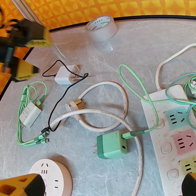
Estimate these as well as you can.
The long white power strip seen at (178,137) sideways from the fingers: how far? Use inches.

right 4.0

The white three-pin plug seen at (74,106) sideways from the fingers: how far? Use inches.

left 3.0

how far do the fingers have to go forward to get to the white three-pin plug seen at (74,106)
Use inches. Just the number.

9.7

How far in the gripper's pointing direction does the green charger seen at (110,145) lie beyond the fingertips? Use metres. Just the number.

0.138

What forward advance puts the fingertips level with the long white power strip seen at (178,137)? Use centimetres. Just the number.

11.4

